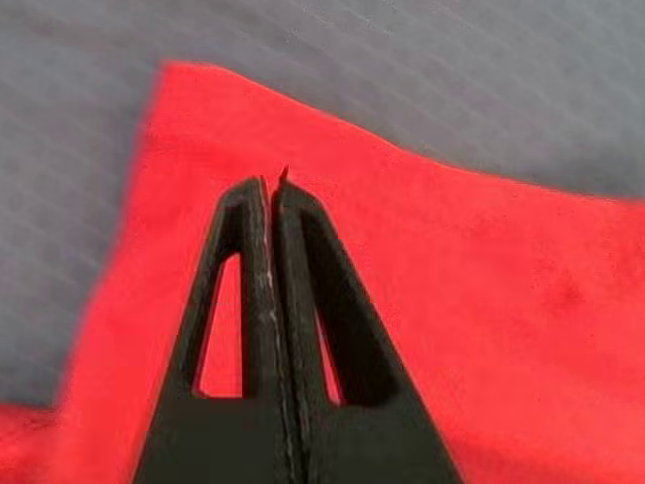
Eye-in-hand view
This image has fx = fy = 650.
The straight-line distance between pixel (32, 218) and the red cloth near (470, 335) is 4 inches.
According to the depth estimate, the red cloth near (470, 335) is 7 inches from the camera.
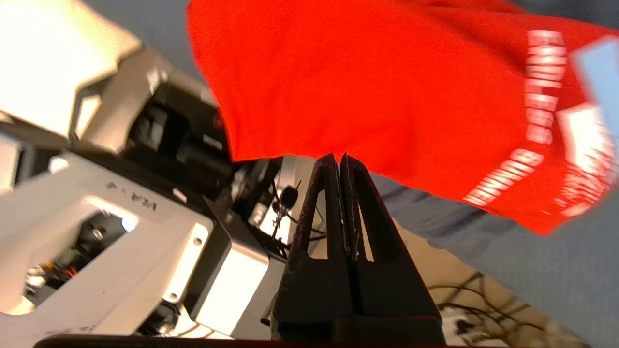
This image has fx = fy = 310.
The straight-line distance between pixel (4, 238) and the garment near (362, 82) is 12 inches.
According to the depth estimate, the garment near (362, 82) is 8 inches from the camera.
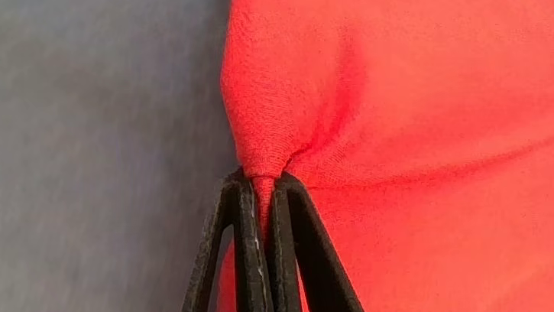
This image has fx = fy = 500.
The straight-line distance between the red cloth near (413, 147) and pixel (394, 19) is 2 inches.
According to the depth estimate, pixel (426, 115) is 7 inches from the camera.
